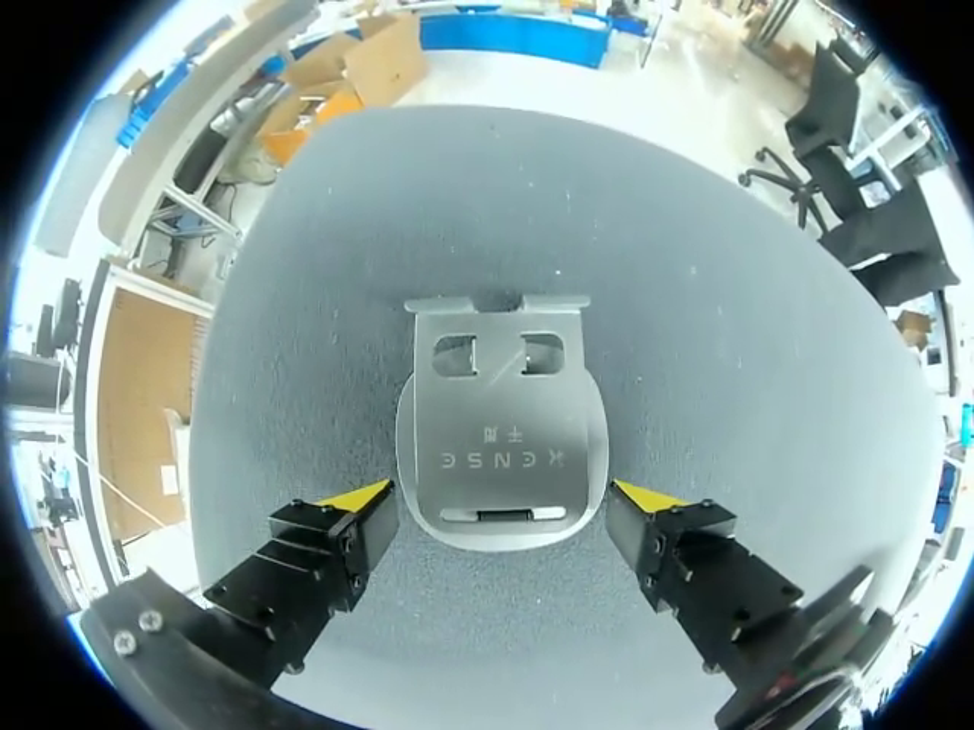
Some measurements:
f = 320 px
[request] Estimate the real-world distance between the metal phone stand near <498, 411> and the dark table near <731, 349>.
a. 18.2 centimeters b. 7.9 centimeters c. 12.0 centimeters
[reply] c
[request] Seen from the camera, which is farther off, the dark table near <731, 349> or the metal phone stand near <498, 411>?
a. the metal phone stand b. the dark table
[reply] b
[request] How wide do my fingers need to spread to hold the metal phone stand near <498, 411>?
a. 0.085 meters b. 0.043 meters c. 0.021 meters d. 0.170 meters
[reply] a
